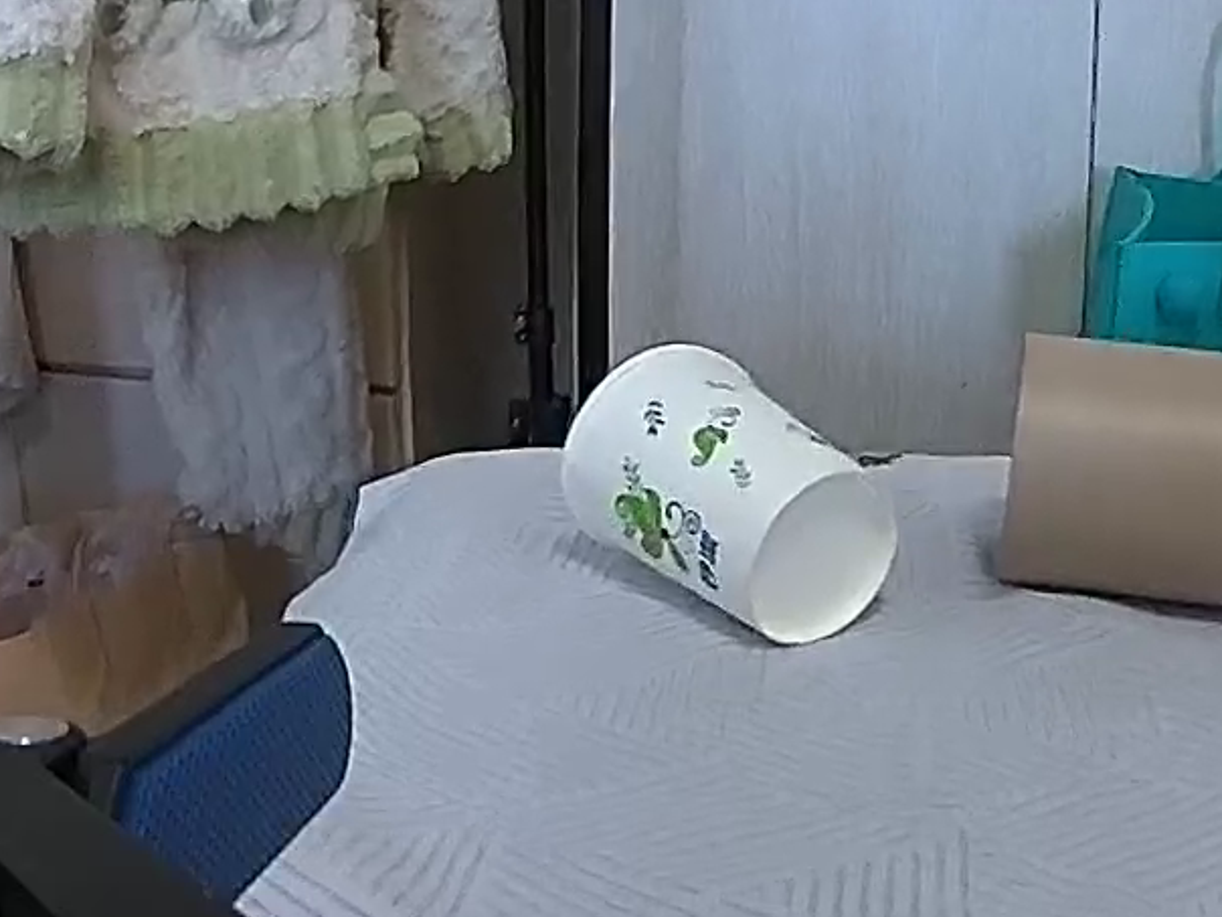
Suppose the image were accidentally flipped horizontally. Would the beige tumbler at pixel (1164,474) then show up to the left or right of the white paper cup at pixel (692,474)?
left
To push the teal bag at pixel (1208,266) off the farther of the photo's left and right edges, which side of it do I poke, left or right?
right
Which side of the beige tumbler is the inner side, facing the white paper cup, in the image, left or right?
left
